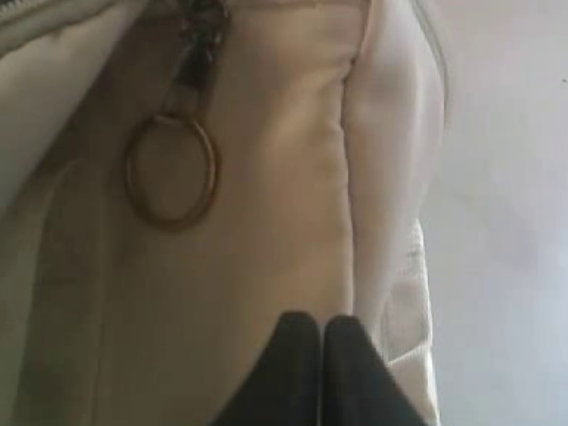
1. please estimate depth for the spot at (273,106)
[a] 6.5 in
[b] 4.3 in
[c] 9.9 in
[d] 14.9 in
[a] 6.5 in
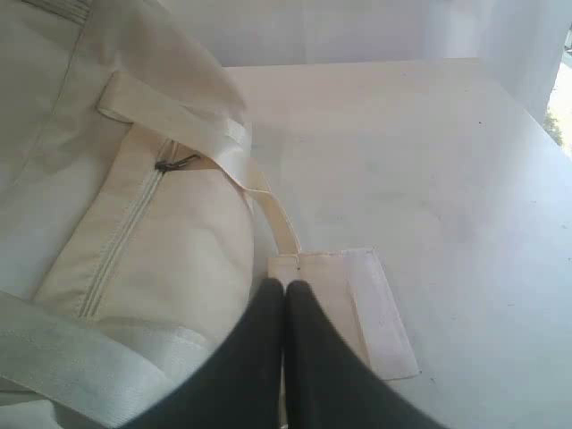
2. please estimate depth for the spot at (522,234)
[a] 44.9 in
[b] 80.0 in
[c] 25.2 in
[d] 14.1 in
[d] 14.1 in
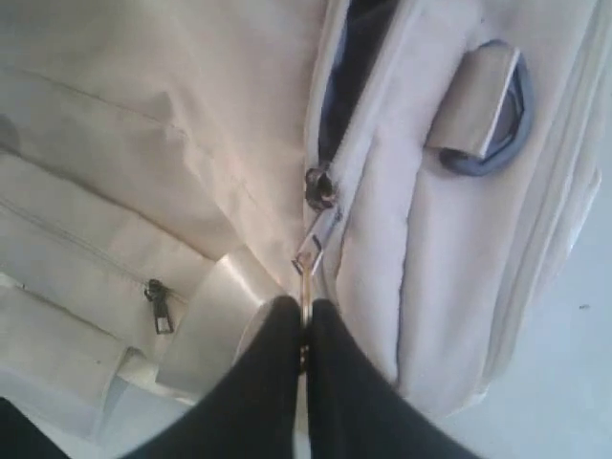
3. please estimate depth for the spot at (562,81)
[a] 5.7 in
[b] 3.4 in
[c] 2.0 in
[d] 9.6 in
[d] 9.6 in
